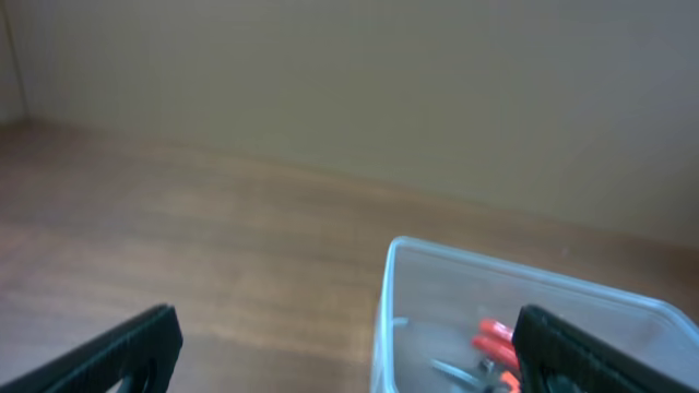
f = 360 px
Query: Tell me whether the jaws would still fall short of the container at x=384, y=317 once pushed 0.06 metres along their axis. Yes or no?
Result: Yes.
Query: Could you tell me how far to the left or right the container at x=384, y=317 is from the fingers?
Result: 28 millimetres to the right.
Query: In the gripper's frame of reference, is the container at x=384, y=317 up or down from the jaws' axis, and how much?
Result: 132 millimetres down.
